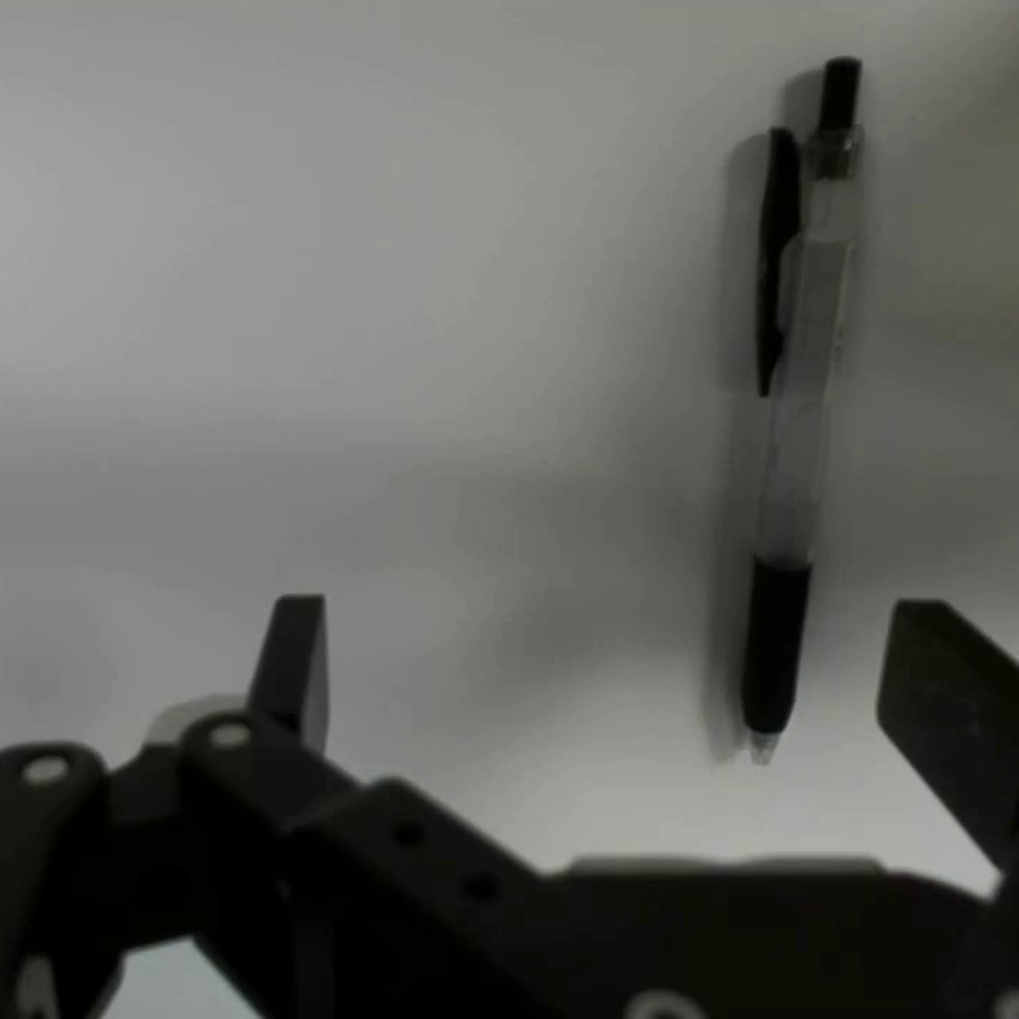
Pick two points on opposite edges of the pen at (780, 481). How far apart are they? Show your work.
True size ≈ 13.3 cm
Edge pixels: (751, 746), (827, 66)
Size in pixels = √((827 − 751)² + (746 − 66)²) = 684 px
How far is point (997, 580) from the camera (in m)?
0.207
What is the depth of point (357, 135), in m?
0.175
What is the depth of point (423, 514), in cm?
20.5
